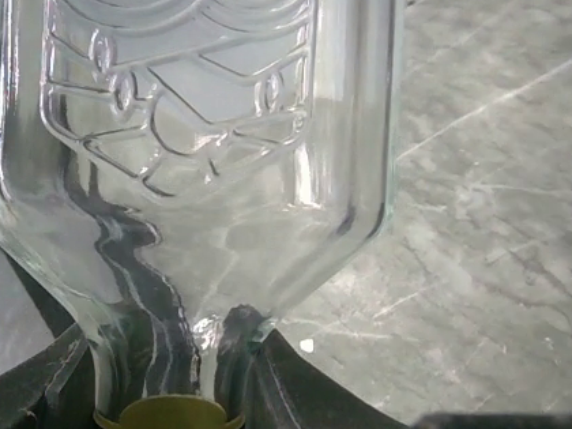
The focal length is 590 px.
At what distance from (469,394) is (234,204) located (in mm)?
288

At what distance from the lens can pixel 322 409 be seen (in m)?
0.081

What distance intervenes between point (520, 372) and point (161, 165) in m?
0.289

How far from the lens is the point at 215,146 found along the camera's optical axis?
3.15 inches

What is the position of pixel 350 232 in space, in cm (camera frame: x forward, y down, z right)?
(8.8, 0.3, 0.9)

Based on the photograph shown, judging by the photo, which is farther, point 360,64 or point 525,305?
point 525,305

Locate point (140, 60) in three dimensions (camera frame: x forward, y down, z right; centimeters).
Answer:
(7.8, -2.1, -2.0)

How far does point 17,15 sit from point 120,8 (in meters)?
0.014

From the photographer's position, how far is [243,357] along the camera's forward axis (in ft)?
0.311

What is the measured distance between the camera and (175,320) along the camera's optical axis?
3.47 inches

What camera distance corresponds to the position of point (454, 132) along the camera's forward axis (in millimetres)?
342

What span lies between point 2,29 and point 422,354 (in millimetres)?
310

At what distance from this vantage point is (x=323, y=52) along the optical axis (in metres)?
0.084

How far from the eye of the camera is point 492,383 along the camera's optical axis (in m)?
0.326

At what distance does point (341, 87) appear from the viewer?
0.277 feet

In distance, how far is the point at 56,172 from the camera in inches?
3.03

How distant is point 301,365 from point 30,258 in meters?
0.048

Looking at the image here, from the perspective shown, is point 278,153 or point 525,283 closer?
point 278,153

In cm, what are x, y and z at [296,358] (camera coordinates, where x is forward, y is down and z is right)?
(10.5, 2.6, 0.1)

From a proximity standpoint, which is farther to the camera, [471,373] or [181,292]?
[471,373]

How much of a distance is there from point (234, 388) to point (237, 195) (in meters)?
0.033
